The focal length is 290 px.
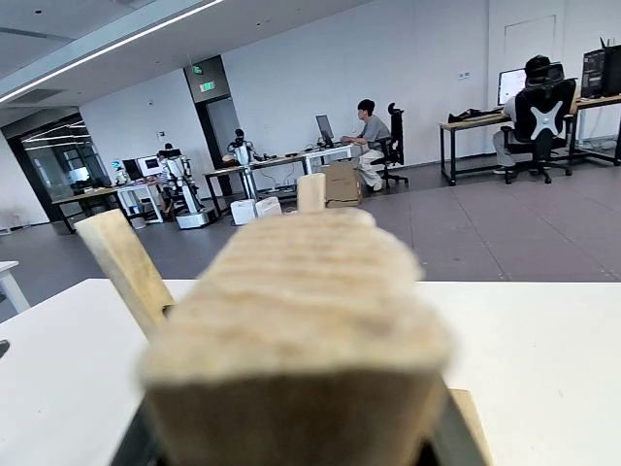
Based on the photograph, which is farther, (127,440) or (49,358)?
(49,358)

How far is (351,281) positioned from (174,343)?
0.033 m

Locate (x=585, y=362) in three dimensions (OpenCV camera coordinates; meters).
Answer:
(0.238, 0.092, 0.248)

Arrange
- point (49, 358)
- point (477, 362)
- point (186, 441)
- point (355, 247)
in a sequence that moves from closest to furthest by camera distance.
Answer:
point (186, 441) < point (355, 247) < point (477, 362) < point (49, 358)

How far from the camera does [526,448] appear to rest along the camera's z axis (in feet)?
0.684

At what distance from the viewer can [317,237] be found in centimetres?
7.5

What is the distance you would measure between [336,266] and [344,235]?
0.58 inches

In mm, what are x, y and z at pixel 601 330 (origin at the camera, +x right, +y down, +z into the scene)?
(271, 70, 268)

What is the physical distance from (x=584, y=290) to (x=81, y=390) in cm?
60.3

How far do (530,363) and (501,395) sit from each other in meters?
0.047

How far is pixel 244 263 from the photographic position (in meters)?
0.069

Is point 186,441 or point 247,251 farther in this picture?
point 247,251

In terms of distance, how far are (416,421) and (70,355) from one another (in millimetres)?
567

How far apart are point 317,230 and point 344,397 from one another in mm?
43

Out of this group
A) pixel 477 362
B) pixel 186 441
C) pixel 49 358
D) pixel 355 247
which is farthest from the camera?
pixel 49 358

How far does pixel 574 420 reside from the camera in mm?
215

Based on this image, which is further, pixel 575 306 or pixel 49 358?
pixel 49 358

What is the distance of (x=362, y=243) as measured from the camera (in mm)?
71

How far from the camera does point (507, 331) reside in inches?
11.82

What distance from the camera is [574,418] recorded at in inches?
8.52

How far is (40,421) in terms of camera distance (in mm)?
339

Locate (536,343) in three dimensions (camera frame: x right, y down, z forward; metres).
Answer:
(0.218, 0.084, 0.280)

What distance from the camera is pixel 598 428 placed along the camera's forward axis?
0.205 meters
